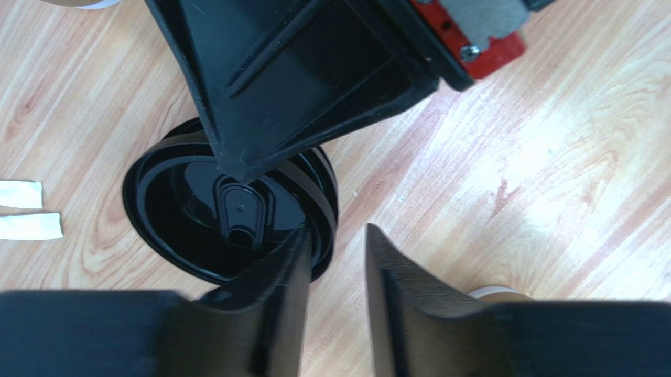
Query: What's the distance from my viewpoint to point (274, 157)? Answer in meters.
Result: 0.106
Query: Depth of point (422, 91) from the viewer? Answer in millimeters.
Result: 71
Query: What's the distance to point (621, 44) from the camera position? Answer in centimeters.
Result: 18.6
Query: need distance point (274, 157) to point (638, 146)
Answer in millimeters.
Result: 217
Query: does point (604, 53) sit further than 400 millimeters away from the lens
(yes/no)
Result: no
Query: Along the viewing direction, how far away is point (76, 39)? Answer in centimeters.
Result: 17.2
